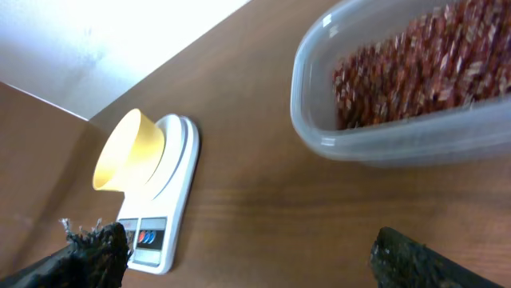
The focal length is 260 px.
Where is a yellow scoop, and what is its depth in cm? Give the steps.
Pixel: (132, 152)
Opposite edges: (113, 191), (149, 119)
Apparent size = √((149 − 113)² + (191 − 119)²) = 80 px
Real size ≈ 10.2 cm
Depth = focal length × real size / apparent size = 260 × 10.2 / 80 = 33.1 cm
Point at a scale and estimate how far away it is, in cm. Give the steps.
Pixel: (149, 216)
Opposite edges: (138, 270), (174, 114)
Apparent size = √((174 − 138)² + (270 − 114)²) = 160 px
Real size ≈ 21.1 cm
Depth = focal length × real size / apparent size = 260 × 21.1 / 160 = 34.3 cm
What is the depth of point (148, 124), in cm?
34.4
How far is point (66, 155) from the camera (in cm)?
98.1
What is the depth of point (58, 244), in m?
0.615
